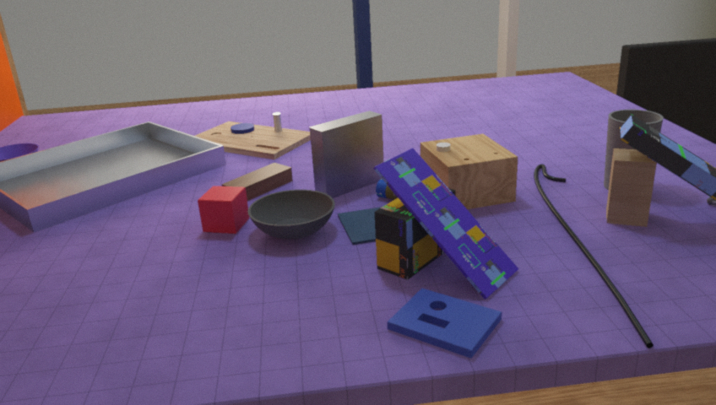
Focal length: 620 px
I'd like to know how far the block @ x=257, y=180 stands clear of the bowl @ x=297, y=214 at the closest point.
About 7 cm.
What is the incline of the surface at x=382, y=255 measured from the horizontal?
About 90 deg.
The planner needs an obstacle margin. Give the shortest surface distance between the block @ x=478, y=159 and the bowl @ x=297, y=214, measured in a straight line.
About 15 cm.
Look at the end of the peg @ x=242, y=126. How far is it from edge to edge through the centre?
About 5 cm.
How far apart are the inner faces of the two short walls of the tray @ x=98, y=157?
About 32 cm.
